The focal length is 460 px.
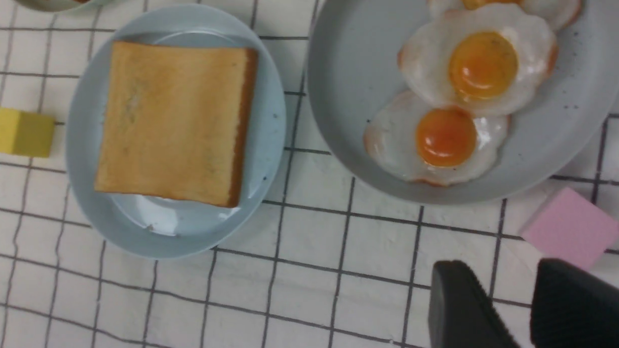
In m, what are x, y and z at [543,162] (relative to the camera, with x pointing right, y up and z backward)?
(0.135, 0.007, -0.263)

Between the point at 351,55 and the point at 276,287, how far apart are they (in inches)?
6.67

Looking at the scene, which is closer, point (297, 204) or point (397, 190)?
point (397, 190)

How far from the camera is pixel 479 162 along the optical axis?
0.277 metres

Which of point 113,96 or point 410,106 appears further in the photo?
point 113,96

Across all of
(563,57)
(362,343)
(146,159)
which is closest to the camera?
(563,57)

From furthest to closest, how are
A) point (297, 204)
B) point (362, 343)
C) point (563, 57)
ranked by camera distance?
point (297, 204) > point (362, 343) > point (563, 57)

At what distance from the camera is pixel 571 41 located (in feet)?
0.892

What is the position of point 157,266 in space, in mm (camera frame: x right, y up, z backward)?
(-117, -71, -353)

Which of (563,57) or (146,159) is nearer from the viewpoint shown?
(563,57)

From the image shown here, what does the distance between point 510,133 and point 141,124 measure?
0.848ft

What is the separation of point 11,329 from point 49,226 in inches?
3.79

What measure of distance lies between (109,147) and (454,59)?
258 mm

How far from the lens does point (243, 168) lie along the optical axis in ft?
1.100

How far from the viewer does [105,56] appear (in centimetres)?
36.8

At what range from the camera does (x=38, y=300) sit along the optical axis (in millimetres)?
387

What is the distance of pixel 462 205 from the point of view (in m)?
0.265

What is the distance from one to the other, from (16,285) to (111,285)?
0.329 feet

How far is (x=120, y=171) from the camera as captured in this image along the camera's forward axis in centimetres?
35.2

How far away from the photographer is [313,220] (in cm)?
31.6

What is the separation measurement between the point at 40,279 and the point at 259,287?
20.1cm

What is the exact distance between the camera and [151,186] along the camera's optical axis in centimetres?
34.2

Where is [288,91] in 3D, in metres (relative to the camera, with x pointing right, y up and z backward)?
(-0.015, 0.059, -0.331)
